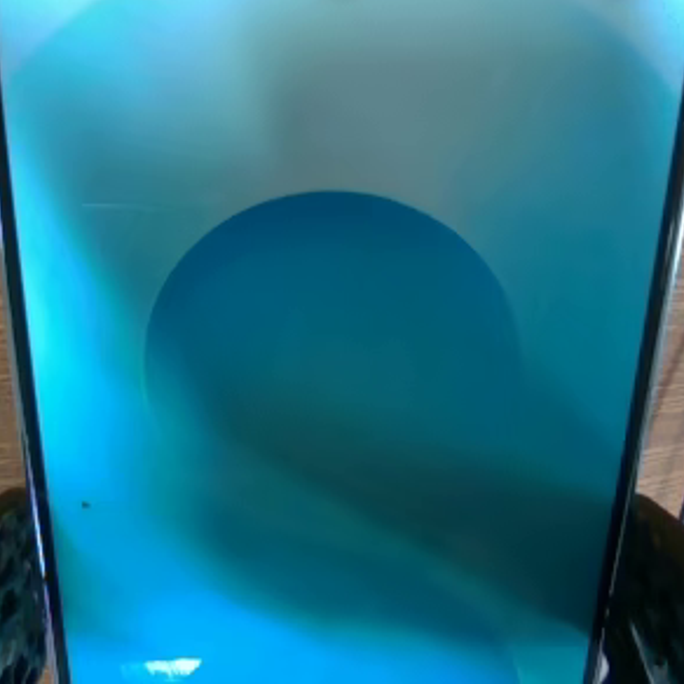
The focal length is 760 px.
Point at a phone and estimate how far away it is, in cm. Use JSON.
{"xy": [343, 106], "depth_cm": 7.3}
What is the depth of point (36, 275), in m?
0.077
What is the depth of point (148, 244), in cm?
7.6
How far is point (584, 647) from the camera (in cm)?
9.2
